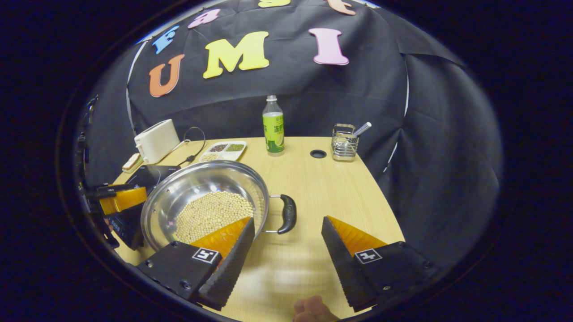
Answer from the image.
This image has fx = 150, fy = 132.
For the desk at pixel column 322, row 188 and the surface at column 381, row 77, whose distance to the camera is larger?
the surface at column 381, row 77
the depth at the surface at column 331, row 210? No need to be exact.
28 cm
Distance from camera to the surface at column 215, row 255: does it exceed 10 cm? Answer yes or no.
no
camera to the surface at column 245, row 243 distance pls
No need to be exact.
10 cm
what's the real distance the surface at column 299, row 182 to the desk at pixel column 322, row 188
No need to be exact.
6 cm
Say the depth of the surface at column 299, row 182. No need to be exact.
36 cm
